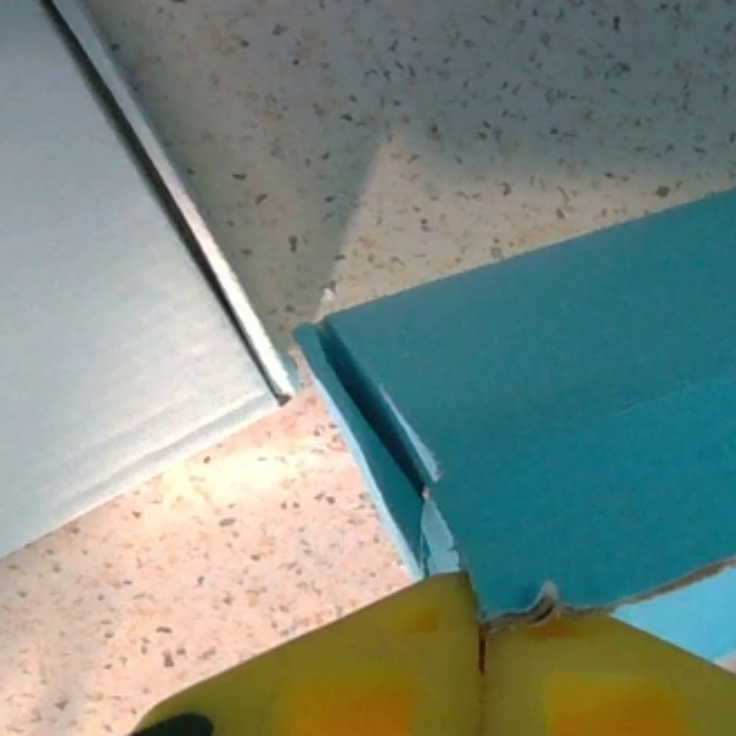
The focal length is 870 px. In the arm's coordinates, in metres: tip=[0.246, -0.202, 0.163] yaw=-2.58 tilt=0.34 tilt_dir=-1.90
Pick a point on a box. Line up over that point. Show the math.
Box: at (7, 325)
Spot straight below the gripper: (337, 295)
Offset right in the image ≈ -0.075 m
Offset up in the image ≈ 0.006 m (as if seen from straight overhead; perspective puts the point's pixel below the landing spot)
Image right, in the arm's axes = (cos(yaw), sin(yaw)) = (cos(-2.58), sin(-2.58)) = (-0.846, -0.533)
Image up, in the arm's axes = (-sin(yaw), cos(yaw)) = (0.533, -0.846)
Move = offset right × image right + offset up × image up = -0.075 × (-0.846, -0.533) + 0.006 × (0.533, -0.846) = (0.067, 0.035) m
Goal = tip + move = (0.246, -0.202) + (0.067, 0.035) = (0.313, -0.167) m
Length of the move = √(0.067² + 0.035²) = 0.076 m
Lined up already (within 0.02 m)? 0.076 ≥ 0.02, so no
